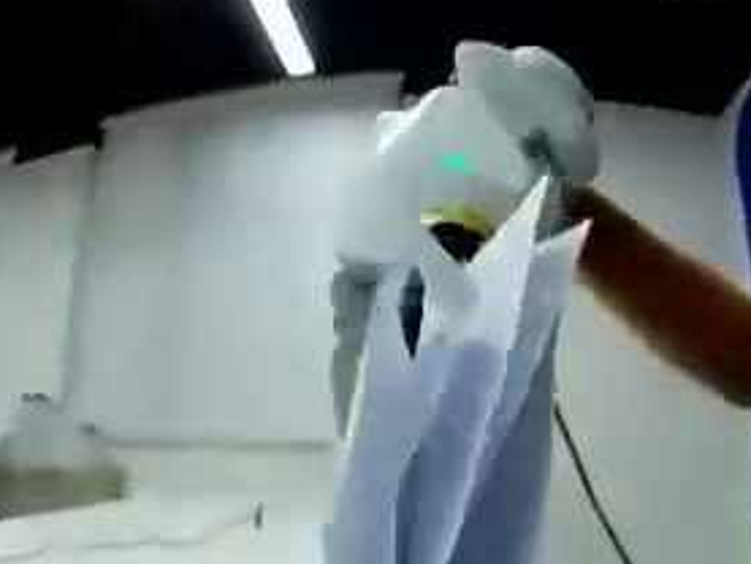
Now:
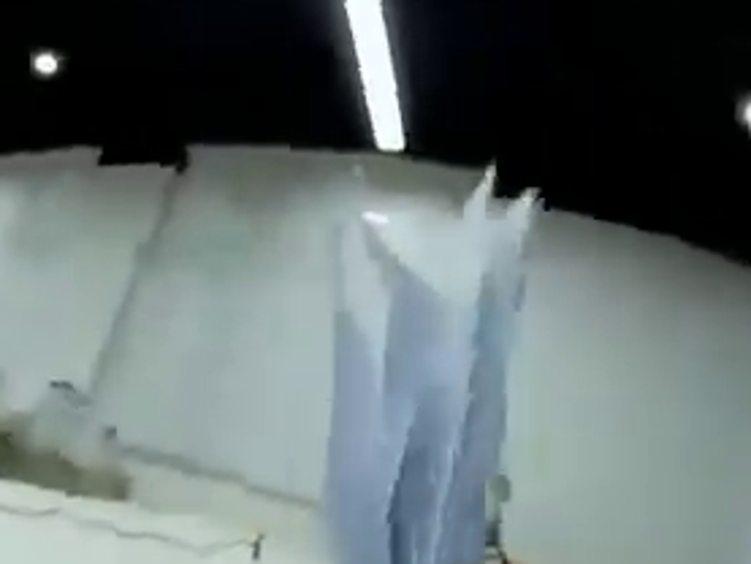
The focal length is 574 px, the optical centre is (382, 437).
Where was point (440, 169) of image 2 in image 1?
[359, 82]
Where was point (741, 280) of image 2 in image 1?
[686, 129]
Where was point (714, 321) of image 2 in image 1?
[670, 178]
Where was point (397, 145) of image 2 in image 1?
[307, 68]
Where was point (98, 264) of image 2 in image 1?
[37, 263]
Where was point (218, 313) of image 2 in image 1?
[167, 279]
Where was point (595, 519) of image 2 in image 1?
[590, 398]
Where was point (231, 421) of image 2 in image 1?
[207, 383]
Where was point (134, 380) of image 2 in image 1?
[102, 369]
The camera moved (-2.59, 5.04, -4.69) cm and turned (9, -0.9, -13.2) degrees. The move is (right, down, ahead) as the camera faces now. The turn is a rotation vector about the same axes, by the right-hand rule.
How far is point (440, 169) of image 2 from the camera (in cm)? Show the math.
In image 1: (359, 82)
Lens distortion: too large to triangulate
Estimated depth ≈ 274.8 cm
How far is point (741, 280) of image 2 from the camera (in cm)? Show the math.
In image 1: (686, 129)
Lens distortion: too large to triangulate
Estimated depth ≈ 232.5 cm
